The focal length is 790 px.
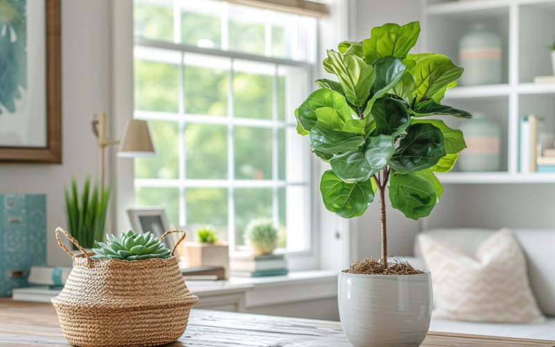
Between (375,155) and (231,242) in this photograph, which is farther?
(231,242)

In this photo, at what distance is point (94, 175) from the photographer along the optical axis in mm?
2965

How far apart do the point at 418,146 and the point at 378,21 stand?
116 inches

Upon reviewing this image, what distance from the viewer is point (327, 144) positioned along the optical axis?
1304 millimetres

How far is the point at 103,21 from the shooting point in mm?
3020

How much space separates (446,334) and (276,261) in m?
1.97

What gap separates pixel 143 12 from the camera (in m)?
3.48

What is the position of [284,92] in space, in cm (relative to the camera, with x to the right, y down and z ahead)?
(3, -40, 393)

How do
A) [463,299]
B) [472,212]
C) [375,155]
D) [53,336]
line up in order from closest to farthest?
[375,155] < [53,336] < [463,299] < [472,212]

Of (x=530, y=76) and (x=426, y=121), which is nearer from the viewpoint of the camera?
(x=426, y=121)

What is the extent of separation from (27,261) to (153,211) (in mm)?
552

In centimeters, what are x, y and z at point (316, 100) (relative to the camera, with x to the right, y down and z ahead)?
(7, -13, 137)

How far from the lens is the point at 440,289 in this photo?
143 inches

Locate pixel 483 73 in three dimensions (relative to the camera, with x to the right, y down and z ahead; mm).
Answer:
(1078, -522, 4129)

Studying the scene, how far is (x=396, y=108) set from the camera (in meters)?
1.30

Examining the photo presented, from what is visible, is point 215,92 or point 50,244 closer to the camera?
point 50,244

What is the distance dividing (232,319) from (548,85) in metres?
2.55

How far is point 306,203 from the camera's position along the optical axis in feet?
12.9

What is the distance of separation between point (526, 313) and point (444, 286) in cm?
37

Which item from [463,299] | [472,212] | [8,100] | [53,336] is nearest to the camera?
[53,336]

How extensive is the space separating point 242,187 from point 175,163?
4.83 metres

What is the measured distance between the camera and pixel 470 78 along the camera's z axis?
416cm

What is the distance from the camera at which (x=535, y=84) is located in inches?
152
